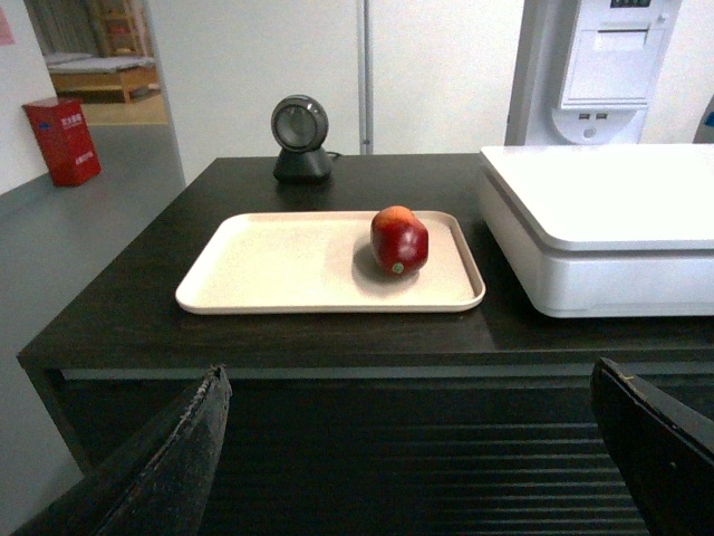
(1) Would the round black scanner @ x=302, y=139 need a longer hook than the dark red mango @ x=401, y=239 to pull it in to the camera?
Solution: Yes.
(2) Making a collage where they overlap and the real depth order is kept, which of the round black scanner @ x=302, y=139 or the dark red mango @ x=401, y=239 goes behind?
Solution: The round black scanner.
